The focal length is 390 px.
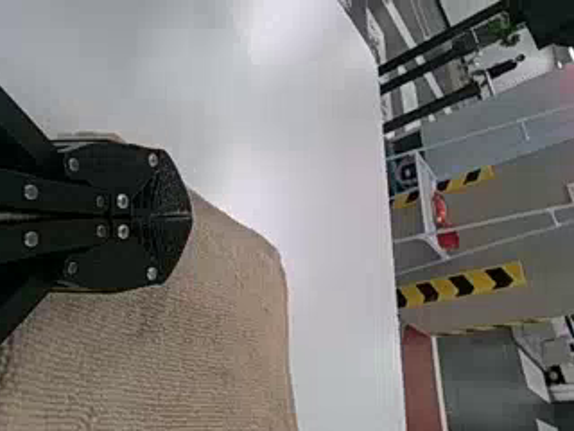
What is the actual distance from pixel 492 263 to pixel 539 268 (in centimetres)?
21.3

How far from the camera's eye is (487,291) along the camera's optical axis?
1.920m

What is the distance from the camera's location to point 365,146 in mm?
561

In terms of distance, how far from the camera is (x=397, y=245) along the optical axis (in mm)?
2218

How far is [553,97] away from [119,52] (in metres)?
2.509

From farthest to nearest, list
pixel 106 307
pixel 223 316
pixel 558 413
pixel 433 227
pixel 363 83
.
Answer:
pixel 558 413
pixel 433 227
pixel 363 83
pixel 223 316
pixel 106 307

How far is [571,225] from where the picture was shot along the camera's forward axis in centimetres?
171.5

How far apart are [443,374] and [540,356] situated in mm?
5280

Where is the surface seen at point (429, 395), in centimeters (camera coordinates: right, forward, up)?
(96.0, 253.8, -121.4)

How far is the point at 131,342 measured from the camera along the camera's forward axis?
205mm

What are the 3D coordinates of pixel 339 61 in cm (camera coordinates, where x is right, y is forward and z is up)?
(8.2, 59.0, 23.5)

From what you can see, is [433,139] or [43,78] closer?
[43,78]

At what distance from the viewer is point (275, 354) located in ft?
0.910

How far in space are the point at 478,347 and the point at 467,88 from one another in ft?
9.708

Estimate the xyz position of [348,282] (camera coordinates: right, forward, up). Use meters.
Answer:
(0.066, 0.410, -0.071)

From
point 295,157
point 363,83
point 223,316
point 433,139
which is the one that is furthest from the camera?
point 433,139

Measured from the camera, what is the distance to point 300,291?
34.2cm

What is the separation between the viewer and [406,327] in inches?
101.54

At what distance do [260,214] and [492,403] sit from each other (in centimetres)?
435.0

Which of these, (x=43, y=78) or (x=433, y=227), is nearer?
(x=43, y=78)

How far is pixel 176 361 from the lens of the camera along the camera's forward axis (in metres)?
0.219

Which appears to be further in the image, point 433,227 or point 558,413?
point 558,413

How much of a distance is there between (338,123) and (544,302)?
214.5 centimetres
